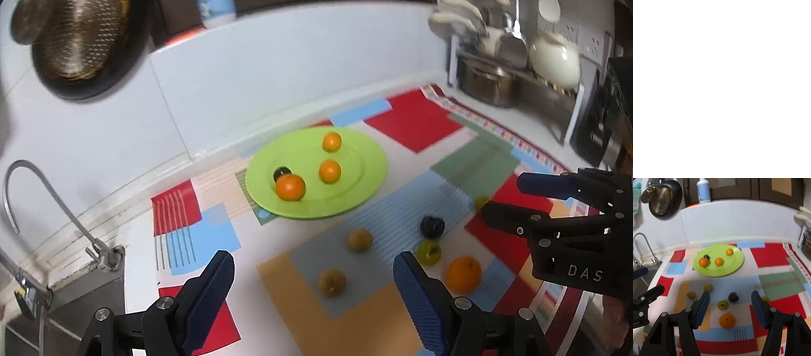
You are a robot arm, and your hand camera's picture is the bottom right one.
(1) Which sits in front relative to the camera, the dark plum located at (733, 297) or the green plate located at (735, 264)? Use a full sentence.
Solution: Of the dark plum located at (733, 297) and the green plate located at (735, 264), nearest the camera position is the dark plum.
(2) width of the green fruit located at (723, 305)? Use a full sentence.
Solution: A gripper closing on the green fruit located at (723, 305) needs an opening of about 1.2 inches.
(3) Depth reading at the dark fruit located at (706, 256)? Use a full sentence.
Solution: Looking through the camera, the dark fruit located at (706, 256) is about 14.5 inches away.
